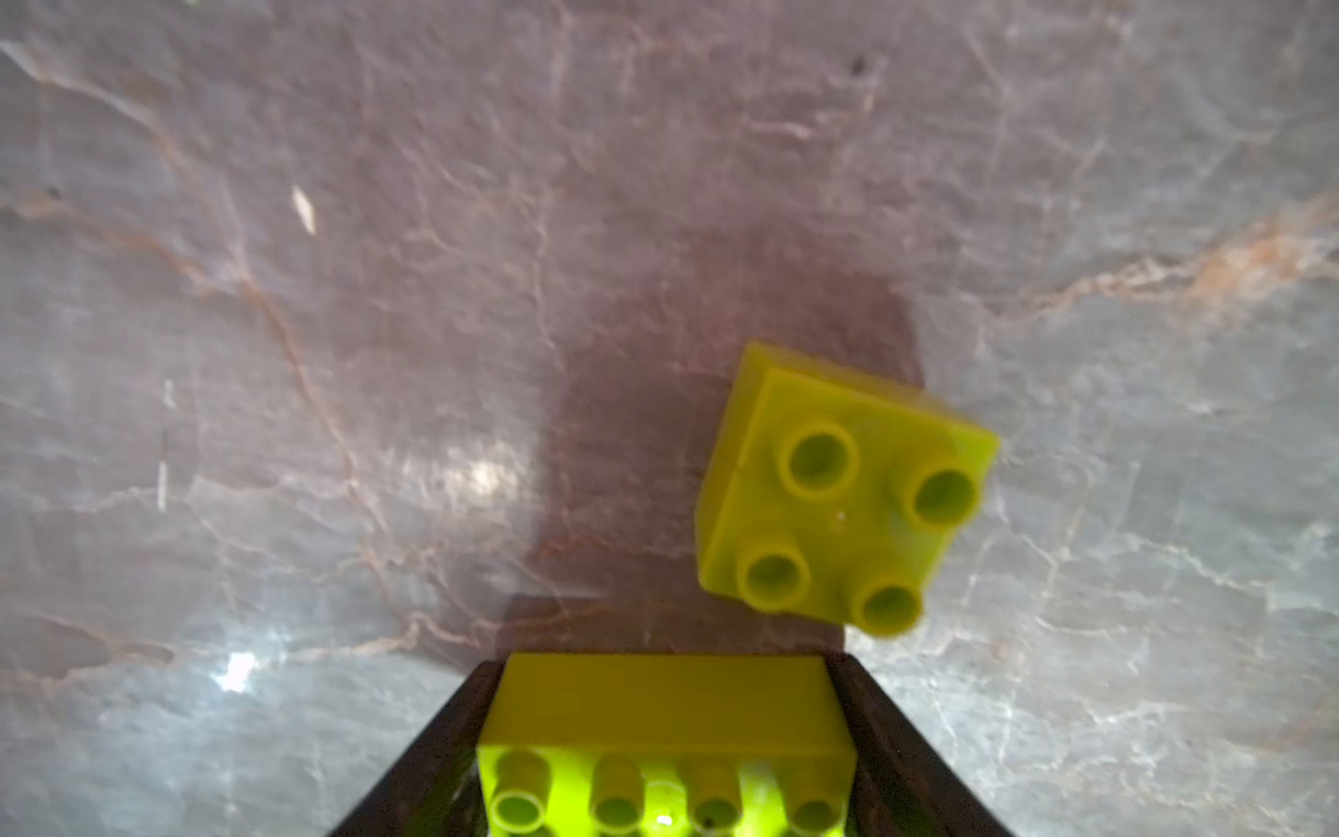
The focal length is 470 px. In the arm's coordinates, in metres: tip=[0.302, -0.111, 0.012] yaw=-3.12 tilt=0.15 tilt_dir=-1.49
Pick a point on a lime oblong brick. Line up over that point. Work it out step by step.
Lime oblong brick: at (665, 733)
Spot straight below the gripper: (664, 681)
Gap right in the picture ≈ 0.000 m
Gap up in the picture ≈ 0.006 m (measured in the arm's xy plane; from this camera angle, the point appears below the landing spot)
Picture right, in the arm's axes = (cos(yaw), sin(yaw)) = (cos(-3.12), sin(-3.12)) = (-1.000, -0.022)
Picture up, in the arm's axes = (-sin(yaw), cos(yaw)) = (0.022, -1.000)
Move = gap right × picture right + gap up × picture up = 0.000 × (-1.000, -0.022) + 0.006 × (0.022, -1.000) = (0.000, -0.006) m
New position = tip + move = (0.302, -0.111) + (0.000, -0.006) = (0.302, -0.117) m
Distance to move = √(0.000² + (-0.006)²) = 0.006 m
Lined up before the move (within 0.02 m)? 0.006 < 0.02, so yes
